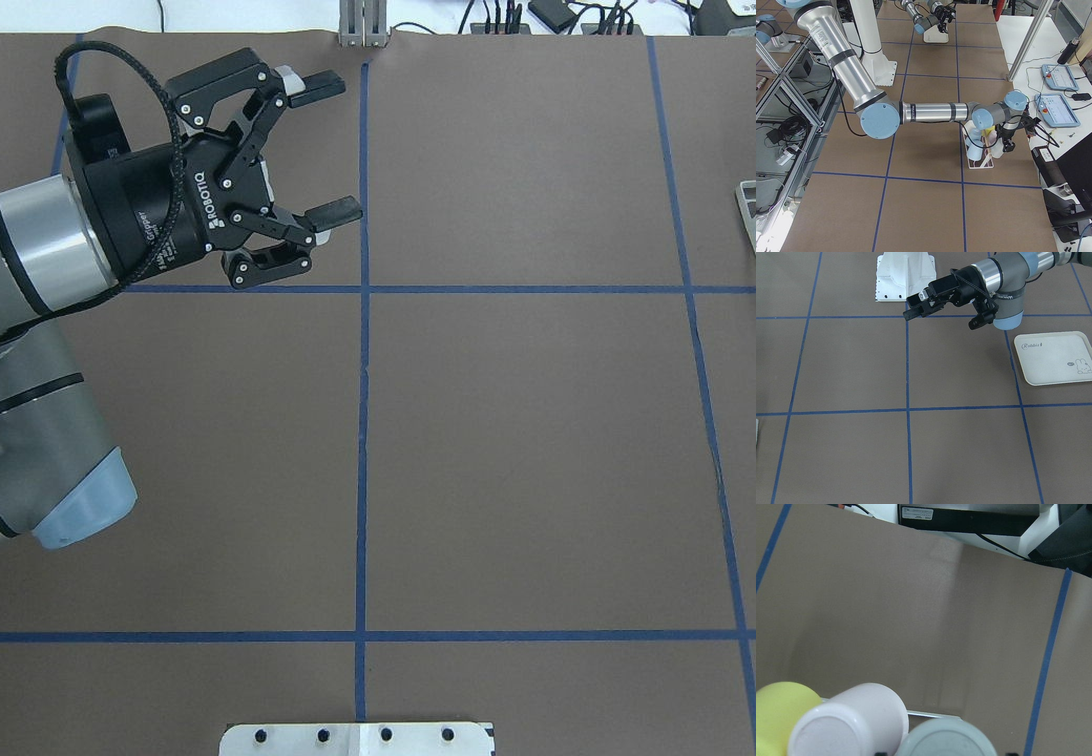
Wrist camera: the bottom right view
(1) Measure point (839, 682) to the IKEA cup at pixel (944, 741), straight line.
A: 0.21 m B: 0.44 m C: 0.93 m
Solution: A
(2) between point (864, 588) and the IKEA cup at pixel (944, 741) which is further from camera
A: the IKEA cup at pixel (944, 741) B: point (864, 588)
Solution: B
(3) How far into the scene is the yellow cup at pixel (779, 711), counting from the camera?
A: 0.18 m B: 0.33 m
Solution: A
